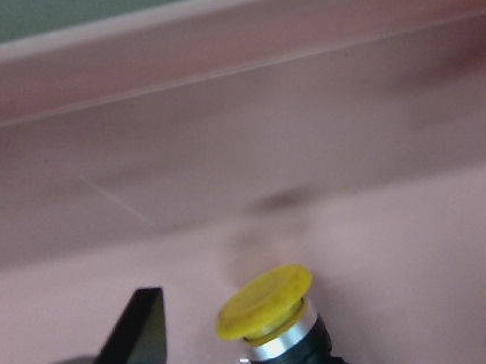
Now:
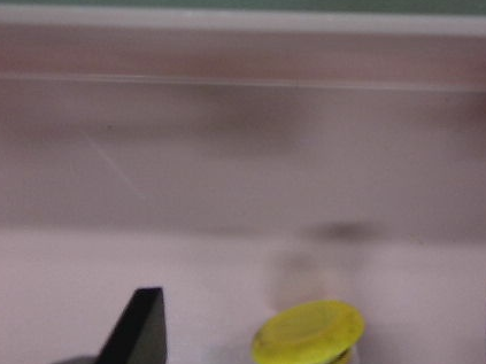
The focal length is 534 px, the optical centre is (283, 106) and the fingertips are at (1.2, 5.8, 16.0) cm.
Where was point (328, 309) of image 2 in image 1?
[278, 274]
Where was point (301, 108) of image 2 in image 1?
[227, 94]
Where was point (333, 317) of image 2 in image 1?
[282, 279]
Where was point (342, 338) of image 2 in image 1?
[289, 295]
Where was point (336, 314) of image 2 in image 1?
[284, 276]
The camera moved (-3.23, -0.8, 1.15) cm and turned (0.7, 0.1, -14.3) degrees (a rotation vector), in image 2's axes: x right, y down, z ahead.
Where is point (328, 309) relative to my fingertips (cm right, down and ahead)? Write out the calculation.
In image 1: (278, 274)
Lens distortion: small
Without the rotation = (278, 274) rotated by (-0.7, -0.1, 14.3) degrees = (235, 275)
Shift in x = 235 - 328 = -93 px
Pixels from centre = 235 - 283 = -48 px
Depth = (focal length * move right - pixels from centre * move ahead) / shift = (534 * (-3.23) - (-48) * 1.15) / (-93) = (-1724.82 - (-55.2)) / (-93) = -1669.62 / (-93) = 18.0 cm
Right of the camera = (x - centre x) * depth / focal length = (328 - 283) * 18.0 / 534 = 1.5 cm
Down from the camera = (y - centre y) * depth / focal length = (309 - 106) * 18.0 / 534 = 6.8 cm
From the fingertips = (right, down, depth) - fingertips = (1.5, 6.8, 18.0) - (1.2, 5.8, 16.0) = (0.3, 1.0, 2.0) cm
Is that point where the fingertips would close? no
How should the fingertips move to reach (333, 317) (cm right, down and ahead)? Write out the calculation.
In image 1: (282, 279)
Lens distortion: small
Without the rotation = (282, 279) rotated by (-0.7, -0.1, 14.3) degrees = (237, 280)
Shift in x = 237 - 333 = -96 px
Pixels from centre = 237 - 283 = -46 px
Depth = (focal length * move right - pixels from centre * move ahead) / shift = (534 * (-3.23) - (-46) * 1.15) / (-96) = (-1724.82 - (-52.9)) / (-96) = -1671.92 / (-96) = 17.4 cm
Right of the camera = (x - centre x) * depth / focal length = (333 - 283) * 17.4 / 534 = 1.6 cm
Down from the camera = (y - centre y) * depth / focal length = (317 - 106) * 17.4 / 534 = 6.9 cm
From the fingertips = (right, down, depth) - fingertips = (1.6, 6.9, 17.4) - (1.2, 5.8, 16.0) = (0.4, 1.1, 1.4) cm
Is that point where the fingertips would close? maybe
